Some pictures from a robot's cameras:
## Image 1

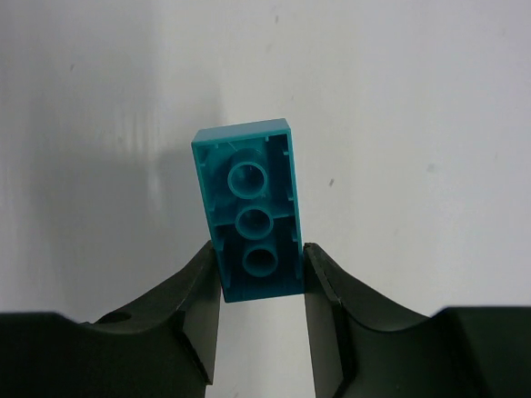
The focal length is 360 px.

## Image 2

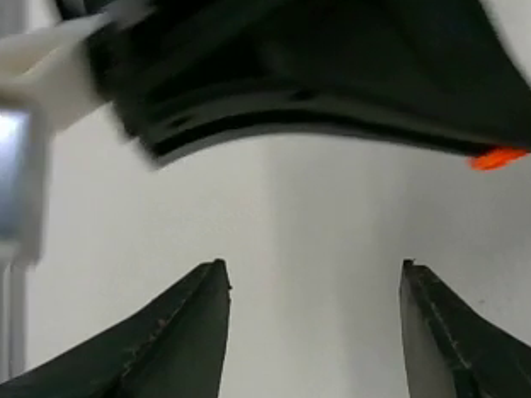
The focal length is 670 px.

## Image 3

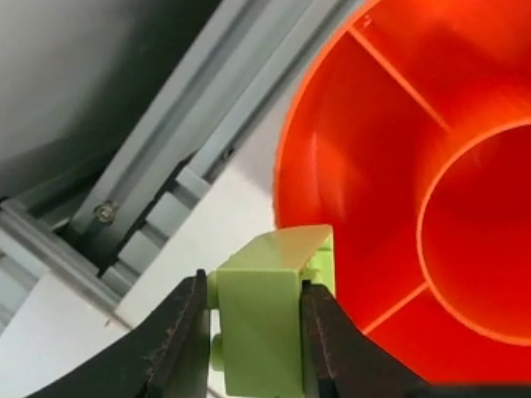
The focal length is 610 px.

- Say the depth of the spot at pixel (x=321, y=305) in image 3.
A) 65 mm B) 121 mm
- B
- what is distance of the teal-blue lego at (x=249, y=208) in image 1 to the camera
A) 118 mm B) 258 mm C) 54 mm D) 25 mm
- A
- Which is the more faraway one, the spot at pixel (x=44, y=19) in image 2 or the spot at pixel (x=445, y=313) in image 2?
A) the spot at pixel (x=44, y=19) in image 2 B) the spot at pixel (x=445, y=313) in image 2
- A
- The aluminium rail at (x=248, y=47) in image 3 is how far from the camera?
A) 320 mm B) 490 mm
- A
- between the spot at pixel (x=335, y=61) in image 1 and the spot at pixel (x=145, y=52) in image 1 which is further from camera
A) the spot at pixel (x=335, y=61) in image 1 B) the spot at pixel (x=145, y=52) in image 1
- A
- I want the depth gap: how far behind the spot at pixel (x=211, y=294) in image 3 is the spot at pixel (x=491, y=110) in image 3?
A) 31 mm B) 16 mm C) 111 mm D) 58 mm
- A
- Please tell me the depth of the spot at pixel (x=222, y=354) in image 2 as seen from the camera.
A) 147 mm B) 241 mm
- A
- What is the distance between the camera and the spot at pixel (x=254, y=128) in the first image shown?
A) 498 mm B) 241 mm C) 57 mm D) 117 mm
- D
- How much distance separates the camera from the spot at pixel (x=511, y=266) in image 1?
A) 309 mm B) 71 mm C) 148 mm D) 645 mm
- A
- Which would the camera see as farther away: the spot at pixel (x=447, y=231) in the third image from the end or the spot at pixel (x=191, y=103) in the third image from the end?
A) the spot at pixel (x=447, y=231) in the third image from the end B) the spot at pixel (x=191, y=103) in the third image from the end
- A
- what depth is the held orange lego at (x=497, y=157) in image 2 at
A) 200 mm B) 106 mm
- A
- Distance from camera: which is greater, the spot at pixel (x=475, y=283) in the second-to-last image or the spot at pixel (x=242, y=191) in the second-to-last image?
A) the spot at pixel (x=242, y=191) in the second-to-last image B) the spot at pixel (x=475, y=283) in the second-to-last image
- A
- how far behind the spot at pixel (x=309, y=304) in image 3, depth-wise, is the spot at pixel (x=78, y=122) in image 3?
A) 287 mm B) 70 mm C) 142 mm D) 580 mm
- A
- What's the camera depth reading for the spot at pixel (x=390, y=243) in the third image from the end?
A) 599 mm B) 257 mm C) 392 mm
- B
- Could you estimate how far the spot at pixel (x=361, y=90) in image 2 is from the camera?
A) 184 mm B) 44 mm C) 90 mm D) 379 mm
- A
